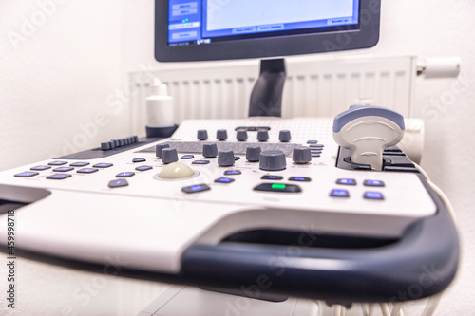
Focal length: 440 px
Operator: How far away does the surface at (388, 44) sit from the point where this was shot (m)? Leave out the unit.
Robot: 1.059
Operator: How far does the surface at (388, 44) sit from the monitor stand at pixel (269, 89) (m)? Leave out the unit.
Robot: 0.342
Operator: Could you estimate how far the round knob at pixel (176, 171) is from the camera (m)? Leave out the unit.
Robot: 0.581
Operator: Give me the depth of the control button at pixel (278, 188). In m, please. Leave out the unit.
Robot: 0.518
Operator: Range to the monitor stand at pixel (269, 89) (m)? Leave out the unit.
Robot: 0.936
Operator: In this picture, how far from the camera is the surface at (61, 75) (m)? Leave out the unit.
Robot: 1.021
